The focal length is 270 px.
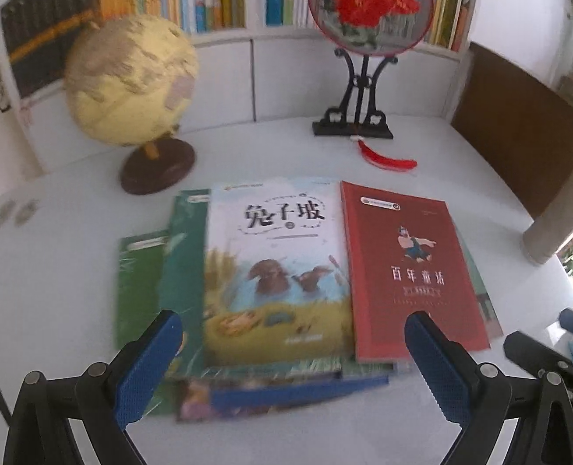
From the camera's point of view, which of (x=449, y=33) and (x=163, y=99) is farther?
(x=449, y=33)

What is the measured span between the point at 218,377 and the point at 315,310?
0.337 ft

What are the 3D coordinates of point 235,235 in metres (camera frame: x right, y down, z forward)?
(-0.054, 0.003, 0.279)

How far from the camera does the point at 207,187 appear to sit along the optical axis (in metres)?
0.379

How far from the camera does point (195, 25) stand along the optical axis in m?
0.352

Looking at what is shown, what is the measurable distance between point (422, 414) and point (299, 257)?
0.206 m

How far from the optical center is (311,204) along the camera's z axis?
311 millimetres

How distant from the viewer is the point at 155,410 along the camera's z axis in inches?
7.47

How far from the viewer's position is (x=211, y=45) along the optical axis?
0.361m

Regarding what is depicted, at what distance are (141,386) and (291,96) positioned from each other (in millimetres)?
518

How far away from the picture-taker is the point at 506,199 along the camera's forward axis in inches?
15.42

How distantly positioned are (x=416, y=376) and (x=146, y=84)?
16.42 inches

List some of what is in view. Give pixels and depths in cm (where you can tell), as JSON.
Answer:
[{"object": "yellow globe", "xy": [132, 83], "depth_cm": 22.2}, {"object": "white table", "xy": [58, 275]}, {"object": "red tassel", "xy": [387, 159], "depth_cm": 42.4}, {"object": "white-and-yellow picture book", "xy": [276, 267], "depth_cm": 25.5}, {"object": "black stand", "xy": [359, 129], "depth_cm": 46.8}, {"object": "beige flask", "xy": [570, 215]}]

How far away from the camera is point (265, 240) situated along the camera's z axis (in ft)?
0.902

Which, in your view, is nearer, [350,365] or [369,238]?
[350,365]

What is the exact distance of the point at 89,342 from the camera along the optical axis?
0.226 m

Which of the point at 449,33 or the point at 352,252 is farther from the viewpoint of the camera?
the point at 449,33

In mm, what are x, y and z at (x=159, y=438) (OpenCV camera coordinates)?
(-120, 192, 175)
